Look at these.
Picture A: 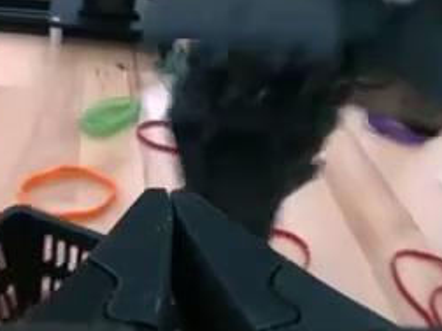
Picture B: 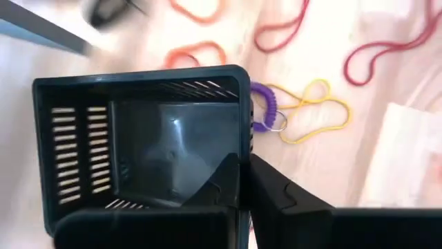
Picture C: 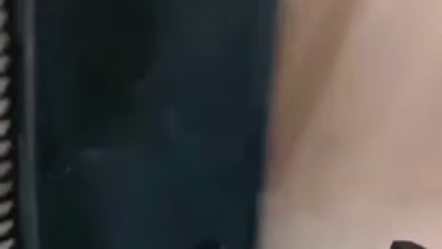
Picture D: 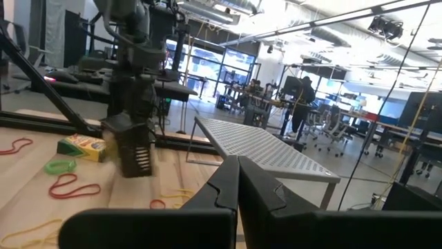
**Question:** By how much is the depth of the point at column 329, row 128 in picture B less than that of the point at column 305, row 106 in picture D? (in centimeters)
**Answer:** 423.0cm

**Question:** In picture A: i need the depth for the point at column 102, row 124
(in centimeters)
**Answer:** roughly 43.4cm

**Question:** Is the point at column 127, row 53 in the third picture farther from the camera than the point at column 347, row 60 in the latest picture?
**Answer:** no

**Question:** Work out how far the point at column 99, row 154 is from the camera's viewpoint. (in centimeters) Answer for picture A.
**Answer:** roughly 40.9cm

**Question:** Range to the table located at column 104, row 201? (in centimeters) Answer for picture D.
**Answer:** roughly 39.4cm

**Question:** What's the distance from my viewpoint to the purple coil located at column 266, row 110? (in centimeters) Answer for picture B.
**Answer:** roughly 21.7cm

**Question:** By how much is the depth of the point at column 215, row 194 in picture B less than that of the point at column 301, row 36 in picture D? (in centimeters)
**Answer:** 515.0cm

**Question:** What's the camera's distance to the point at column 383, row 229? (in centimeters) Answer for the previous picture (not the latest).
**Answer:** roughly 15.6cm

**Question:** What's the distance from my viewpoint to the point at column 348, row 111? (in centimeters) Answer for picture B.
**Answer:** roughly 20.9cm

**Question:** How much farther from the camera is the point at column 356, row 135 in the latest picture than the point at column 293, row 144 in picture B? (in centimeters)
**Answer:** 486.8cm

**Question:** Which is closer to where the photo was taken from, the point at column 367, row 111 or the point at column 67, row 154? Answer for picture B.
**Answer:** the point at column 67, row 154

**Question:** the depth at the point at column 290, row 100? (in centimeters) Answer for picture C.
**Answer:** roughly 16.1cm

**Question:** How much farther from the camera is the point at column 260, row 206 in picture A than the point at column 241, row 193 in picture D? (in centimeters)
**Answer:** 13.1cm

